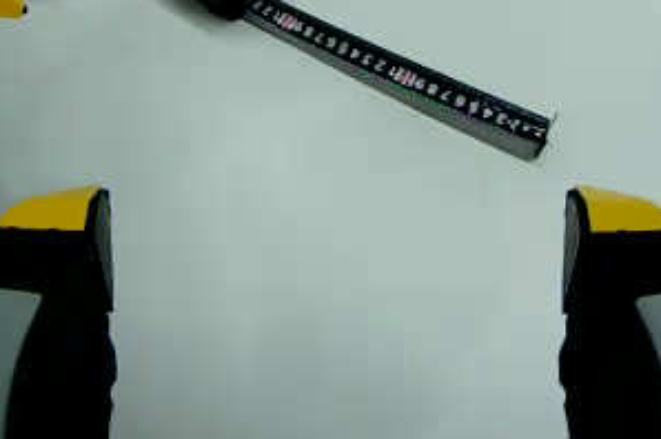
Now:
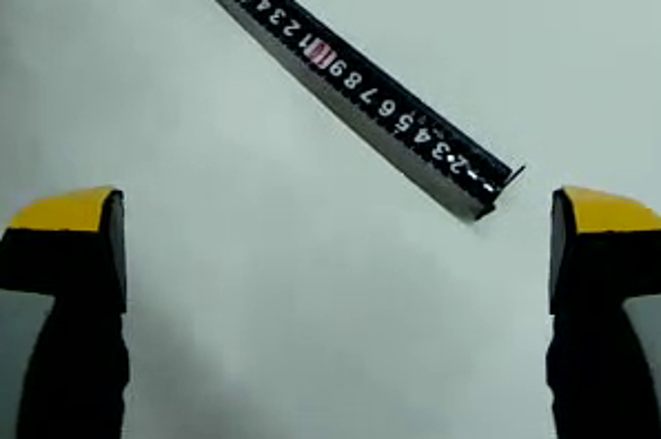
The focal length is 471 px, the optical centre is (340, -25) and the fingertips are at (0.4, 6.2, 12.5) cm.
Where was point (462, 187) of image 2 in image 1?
[520, 136]
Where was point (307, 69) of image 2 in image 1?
[399, 89]
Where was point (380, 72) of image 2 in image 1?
[450, 79]
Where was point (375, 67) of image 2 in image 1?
[446, 77]
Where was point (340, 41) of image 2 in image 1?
[416, 65]
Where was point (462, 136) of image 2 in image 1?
[513, 106]
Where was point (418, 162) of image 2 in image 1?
[489, 128]
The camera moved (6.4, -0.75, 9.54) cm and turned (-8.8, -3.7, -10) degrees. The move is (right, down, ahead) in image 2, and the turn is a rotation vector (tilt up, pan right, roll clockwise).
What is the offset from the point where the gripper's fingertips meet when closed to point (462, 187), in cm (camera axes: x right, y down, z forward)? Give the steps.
Match in image 1: (520, 136)
Lens distortion: too large to triangulate
Depth: about 17.4 cm
Right of the camera: about 5.0 cm
Down from the camera: about 8.7 cm
Offset = (right, down, depth) - fingertips = (5.0, 8.7, 17.4) - (0.4, 6.2, 12.5) = (4.6, 2.5, 4.9) cm
If I closed now, would that point be between the fingertips? no
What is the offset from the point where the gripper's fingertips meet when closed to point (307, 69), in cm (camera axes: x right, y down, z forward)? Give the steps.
Match in image 1: (399, 89)
Lens distortion: small
Without the rotation = (399, 89) rotated by (8.8, 3.7, 10) degrees = (414, 26)
Parallax in x = 414 - 307 = 107 px
Pixels from centre = 414 - 340 = 74 px
Depth = (focal length * move right - pixels from centre * move ahead) / parallax = (471 * 6.4 - 74 * 9.54) / 107 = (3014.4 - 705.96) / 107 = 2308.44 / 107 = 21.6 cm
Right of the camera = (x - centre x) * depth / focal length = (307 - 340) * 21.6 / 471 = -1.5 cm
Down from the camera = (y - centre y) * depth / focal length = (69 - (-25)) * 21.6 / 471 = 4.3 cm
Offset = (right, down, depth) - fingertips = (-1.5, 4.3, 21.6) - (0.4, 6.2, 12.5) = (-1.9, -1.9, 9.1) cm
If I closed now, would that point be between the fingertips? no
